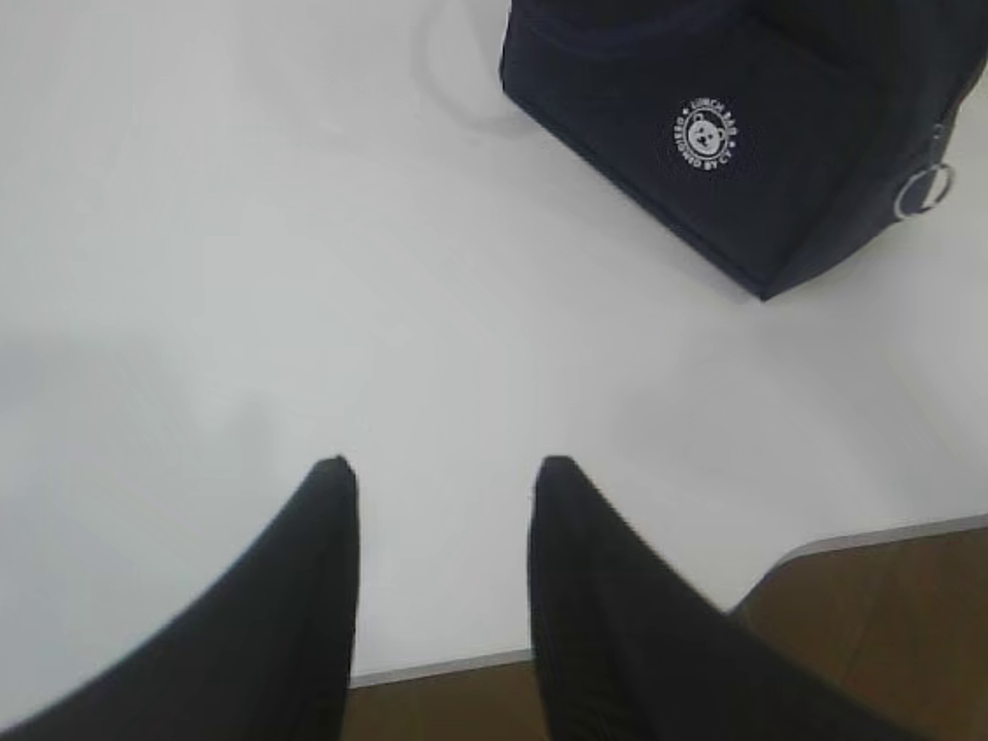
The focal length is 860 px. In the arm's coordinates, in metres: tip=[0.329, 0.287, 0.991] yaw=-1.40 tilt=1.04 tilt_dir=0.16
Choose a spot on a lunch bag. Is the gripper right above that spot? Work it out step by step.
Lunch bag: at (743, 74)
Where the gripper would land: below the image
Error right in the image ~ 0.138 m
Error up in the image ~ 0.265 m
Image right, in the arm's axes = (cos(yaw), sin(yaw)) = (cos(-1.40), sin(-1.40)) = (0.170, -0.985)
Image up, in the arm's axes = (-sin(yaw), cos(yaw)) = (0.985, 0.170)
Move = error right * image right + error up * image up = 0.138 * (0.170, -0.985) + 0.265 * (0.985, 0.170) = (0.284, -0.091) m
Goal = tip + move = (0.329, 0.287) + (0.284, -0.091) = (0.613, 0.196) m
Distance to move = sqrt(0.284**2 + (-0.091)**2) = 0.298 m
Lined up (within 0.02 m)? 0.298 >= 0.02, so no
